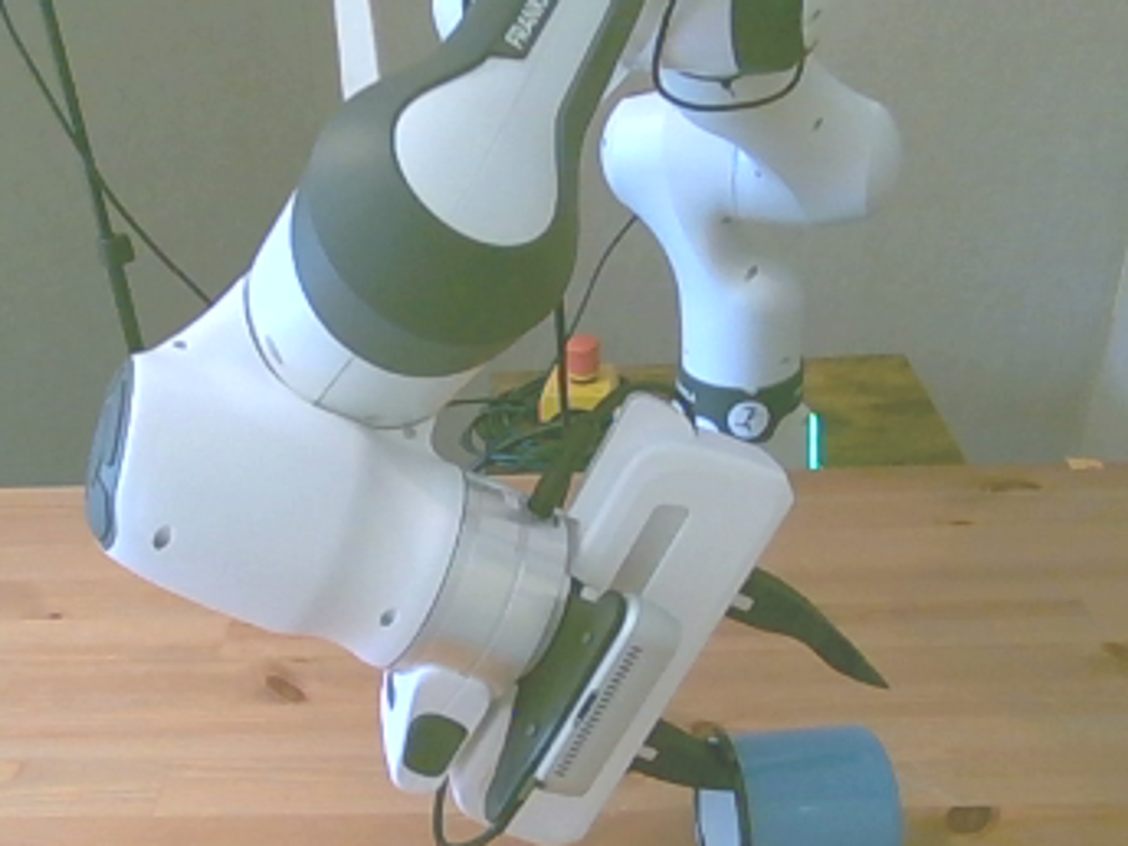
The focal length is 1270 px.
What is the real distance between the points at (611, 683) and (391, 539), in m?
0.123
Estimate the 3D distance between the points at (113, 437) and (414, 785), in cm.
18.5
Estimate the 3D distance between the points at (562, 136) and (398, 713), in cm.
23.5
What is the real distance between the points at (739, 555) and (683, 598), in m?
0.029
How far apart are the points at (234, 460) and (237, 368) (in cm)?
5.2
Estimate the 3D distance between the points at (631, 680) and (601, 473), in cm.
9.3
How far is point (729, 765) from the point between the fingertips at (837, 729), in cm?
5.7
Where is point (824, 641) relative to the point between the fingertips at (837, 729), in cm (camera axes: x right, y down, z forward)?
-1.5, -4.4, -3.9
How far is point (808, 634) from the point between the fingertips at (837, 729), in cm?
6.7
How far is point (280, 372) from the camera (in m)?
0.488
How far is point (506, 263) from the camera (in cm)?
42.5
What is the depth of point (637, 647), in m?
0.529
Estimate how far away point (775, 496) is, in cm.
50.8
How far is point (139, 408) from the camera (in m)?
0.438
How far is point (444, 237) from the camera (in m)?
0.414
